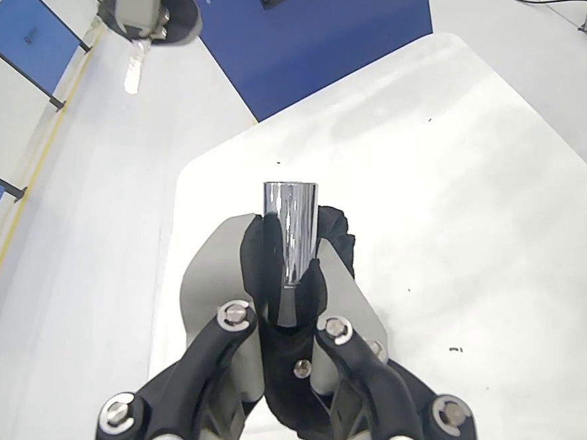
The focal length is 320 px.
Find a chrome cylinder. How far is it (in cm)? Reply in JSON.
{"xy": [288, 201], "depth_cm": 10.7}
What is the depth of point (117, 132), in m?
2.561
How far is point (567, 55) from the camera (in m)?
1.094
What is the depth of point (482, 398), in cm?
28.8
